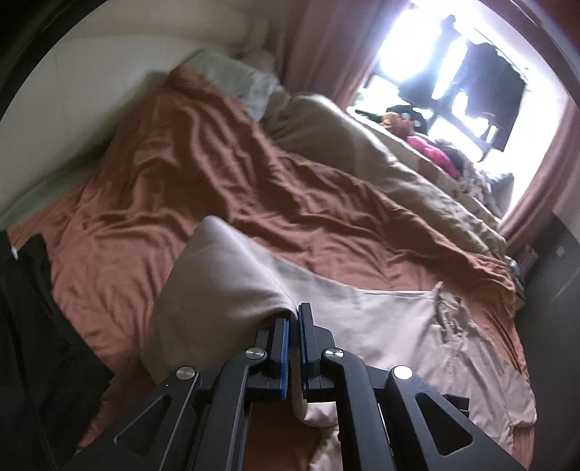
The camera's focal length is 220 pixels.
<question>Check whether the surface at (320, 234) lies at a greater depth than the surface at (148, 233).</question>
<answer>yes</answer>
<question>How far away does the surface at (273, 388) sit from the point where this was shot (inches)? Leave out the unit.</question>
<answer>2.5</answer>
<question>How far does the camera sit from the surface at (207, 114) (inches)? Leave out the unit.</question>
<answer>18.5</answer>
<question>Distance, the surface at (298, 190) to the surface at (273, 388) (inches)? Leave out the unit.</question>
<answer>21.8</answer>
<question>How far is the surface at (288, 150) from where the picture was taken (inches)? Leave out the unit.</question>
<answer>28.5</answer>
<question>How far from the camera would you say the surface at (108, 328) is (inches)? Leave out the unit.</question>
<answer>8.4</answer>
